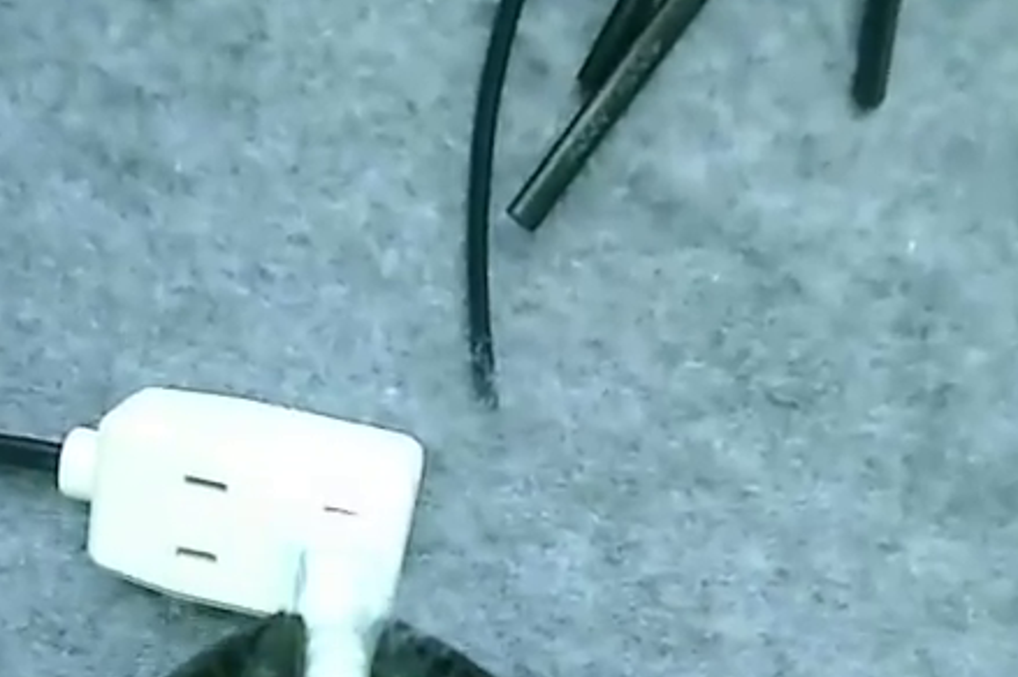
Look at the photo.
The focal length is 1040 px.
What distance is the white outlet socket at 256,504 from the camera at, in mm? 161 mm
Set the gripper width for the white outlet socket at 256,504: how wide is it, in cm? 3.3 cm
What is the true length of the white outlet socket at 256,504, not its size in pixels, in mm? 57 mm
